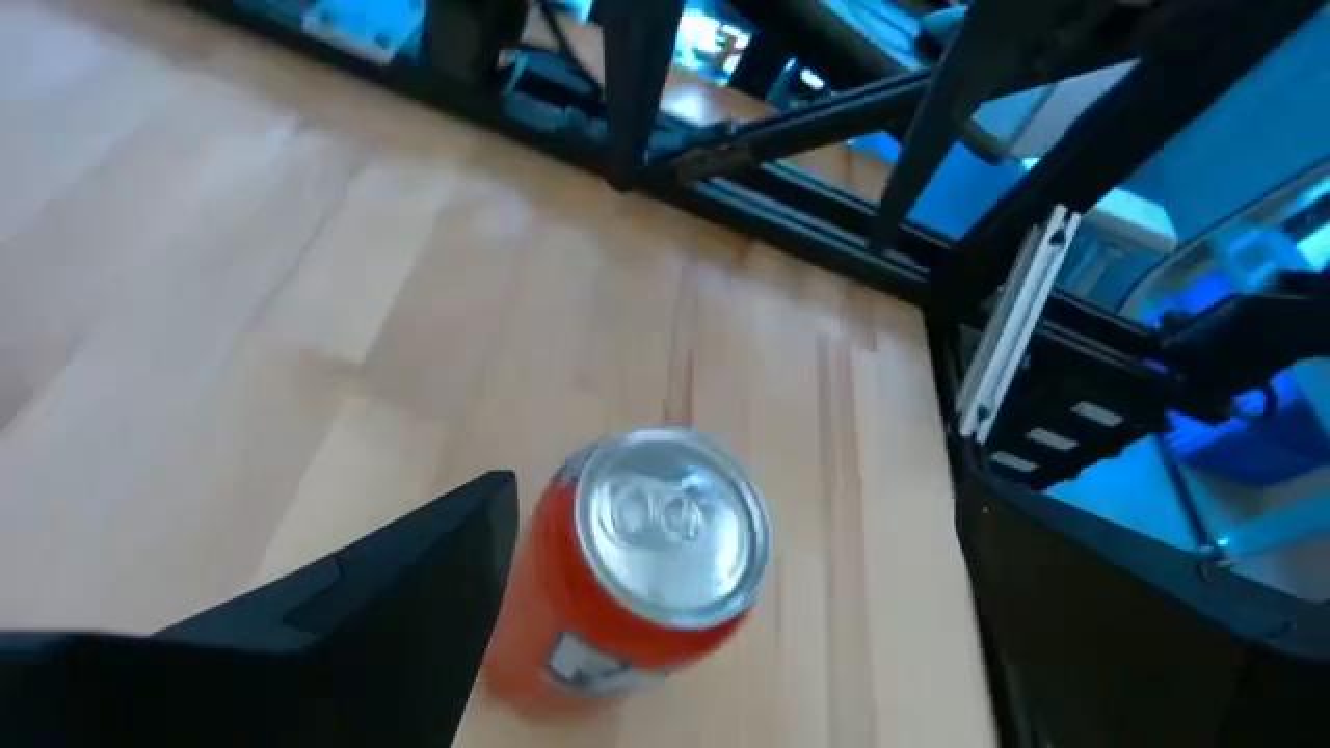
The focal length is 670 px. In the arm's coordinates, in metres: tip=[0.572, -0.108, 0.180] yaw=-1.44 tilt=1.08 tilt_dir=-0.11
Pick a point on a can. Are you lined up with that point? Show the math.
Can: at (639, 564)
Where the gripper would land if lowered vertically: (598, 629)
Gap right in the picture ≈ 0.006 m
Gap up in the picture ≈ 0.013 m
Picture right, in the arm's axes = (cos(yaw), sin(yaw)) = (cos(-1.44), sin(-1.44)) = (0.130, -0.991)
Picture up, in the arm's axes = (-sin(yaw), cos(yaw)) = (0.991, 0.130)
Move = gap right × picture right + gap up × picture up = 0.006 × (0.130, -0.991) + 0.013 × (0.991, 0.130) = (0.014, -0.004) m
Target = tip + move = (0.572, -0.108) + (0.014, -0.004) = (0.586, -0.112) m
Length of the move = √(0.014² + (-0.004)²) = 0.015 m
Lined up (within 0.02 m)? 0.015 < 0.02, so yes
